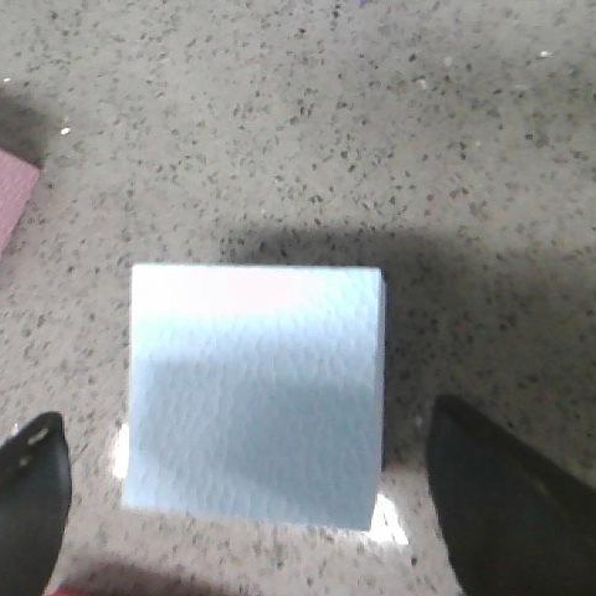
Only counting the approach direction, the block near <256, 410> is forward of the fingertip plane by 21 millimeters.
